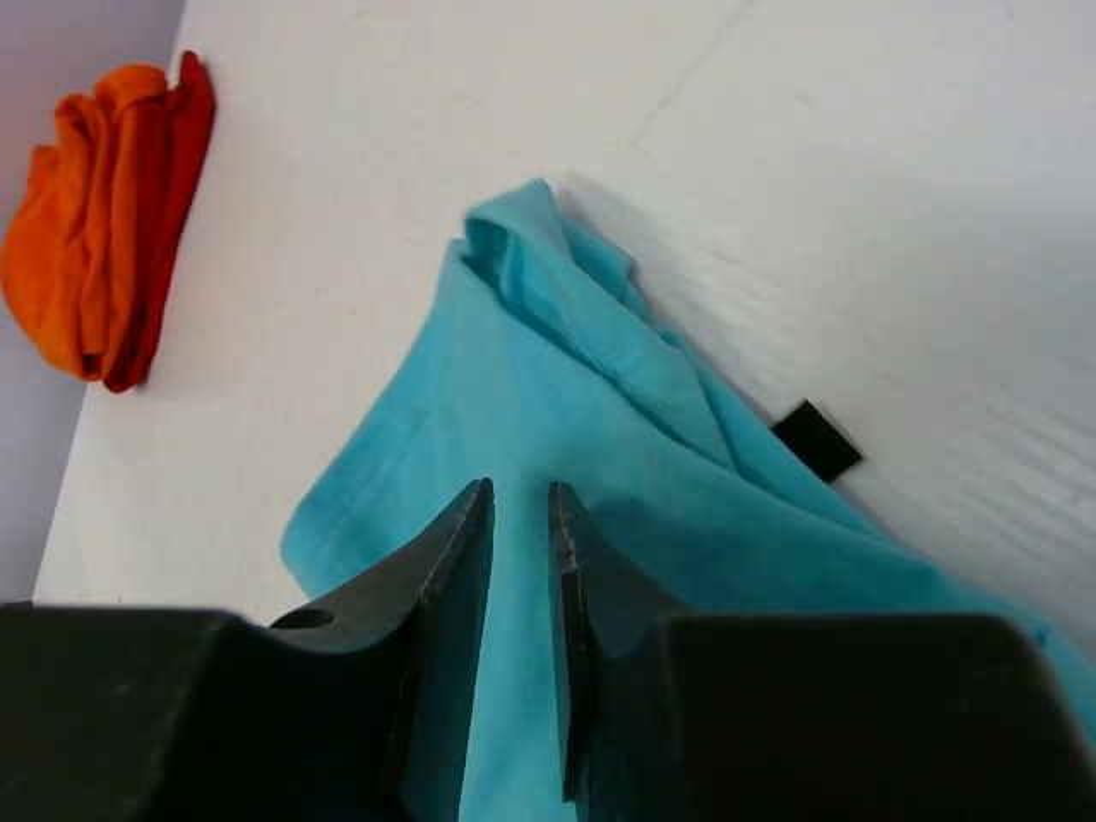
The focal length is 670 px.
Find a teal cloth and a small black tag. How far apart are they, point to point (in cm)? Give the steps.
Teal cloth: pixel (538, 377), depth: about 16.2 cm
Small black tag: pixel (809, 435), depth: about 13.6 cm
Gap across the image: about 5.7 cm
Depth gap = 16.2 - 13.6 = 2.6 cm
Total distance = sqrt(gap across the image^2 + depth gap^2) = sqrt(5.7^2 + 2.6^2) = 6.3 cm
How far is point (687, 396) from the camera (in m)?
0.14
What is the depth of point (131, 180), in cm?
43.8
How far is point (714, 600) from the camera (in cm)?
13.2
